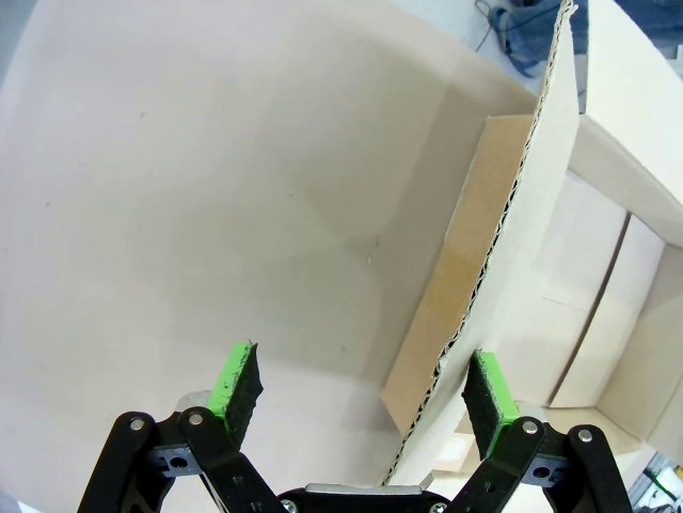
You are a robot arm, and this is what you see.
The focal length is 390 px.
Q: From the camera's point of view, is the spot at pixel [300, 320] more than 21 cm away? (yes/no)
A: yes
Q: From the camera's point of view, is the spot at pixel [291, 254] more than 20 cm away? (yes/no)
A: yes
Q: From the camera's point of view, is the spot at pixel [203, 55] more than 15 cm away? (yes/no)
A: yes
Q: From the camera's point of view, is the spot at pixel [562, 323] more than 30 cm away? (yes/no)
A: yes
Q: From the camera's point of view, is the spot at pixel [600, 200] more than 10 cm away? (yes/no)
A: yes
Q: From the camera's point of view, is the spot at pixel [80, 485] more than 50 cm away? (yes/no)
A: no
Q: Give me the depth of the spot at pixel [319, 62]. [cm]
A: 24.2 cm
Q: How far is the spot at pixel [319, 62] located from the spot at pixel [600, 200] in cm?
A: 30.1 cm
